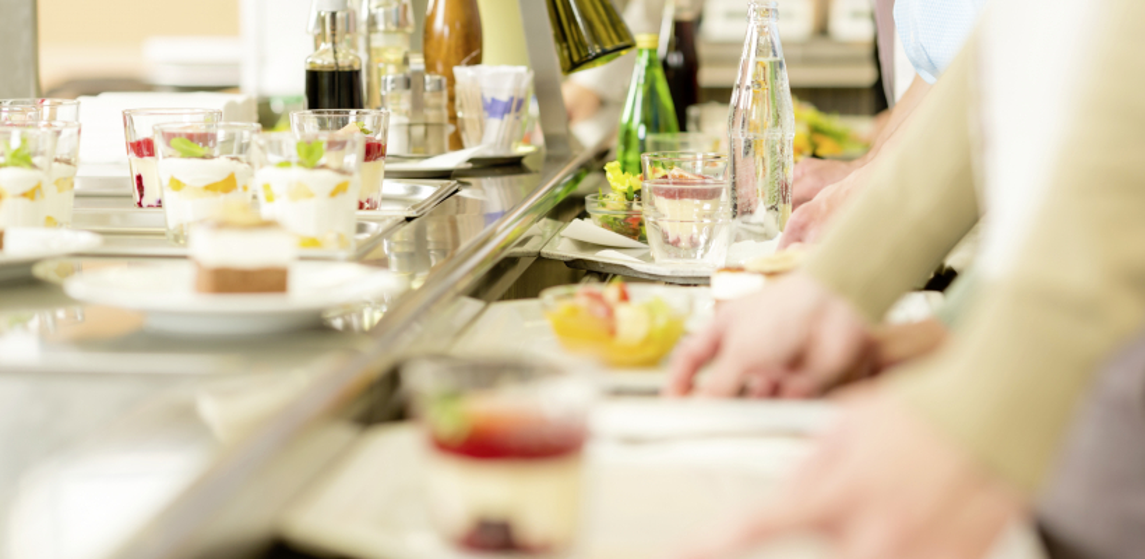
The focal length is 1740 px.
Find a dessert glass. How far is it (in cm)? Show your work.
Pixel: (203, 171)
Opposite edges: (168, 239), (231, 123)
Size in the image = √((231 − 168)² + (239 − 123)²) = 132 px
Real size ≈ 9.9 cm
Depth = focal length × real size / size in the image = 1740 × 9.9 / 132 = 130.5 cm
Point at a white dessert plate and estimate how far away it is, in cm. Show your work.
Pixel: (229, 309)
Opposite edges: (70, 295), (400, 289)
Size in the image = √((400 − 70)² + (295 − 289)²) = 330 px
Real size ≈ 20.4 cm
Depth = focal length × real size / size in the image = 1740 × 20.4 / 330 = 107.6 cm
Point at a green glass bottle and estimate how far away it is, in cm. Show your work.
Pixel: (644, 105)
Opposite edges: (633, 173), (656, 35)
Size in the image = √((656 − 633)² + (173 − 35)²) = 140 px
Real size ≈ 17.4 cm
Depth = focal length × real size / size in the image = 1740 × 17.4 / 140 = 216.3 cm
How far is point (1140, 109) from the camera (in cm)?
95.5
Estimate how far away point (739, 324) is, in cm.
109.6
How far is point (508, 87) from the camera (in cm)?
196.0
